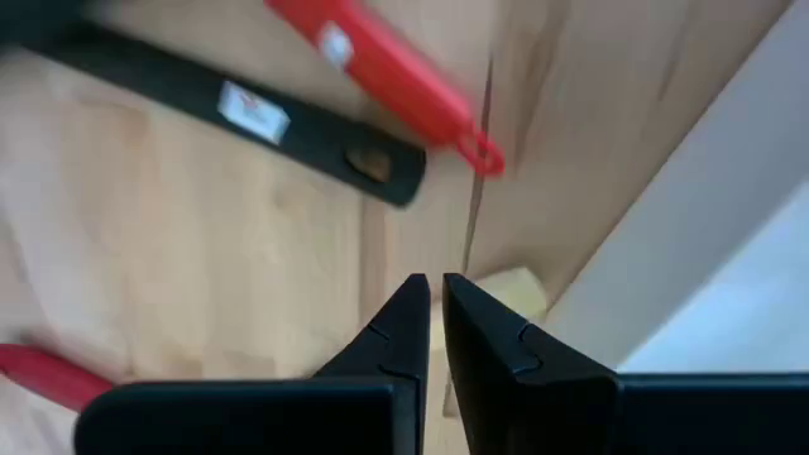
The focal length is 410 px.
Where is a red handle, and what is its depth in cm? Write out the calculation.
Position in the image: (358, 42)
Opposite edges: (373, 97), (414, 50)
Apparent size = sqrt((414 - 373)^2 + (97 - 50)^2) = 62 px
Physical size ≈ 1.9 cm
Depth = focal length * physical size / apparent size = 410 * 1.9 / 62 = 12.6 cm
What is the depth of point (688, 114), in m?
0.132
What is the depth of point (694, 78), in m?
0.127
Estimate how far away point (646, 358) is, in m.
0.163
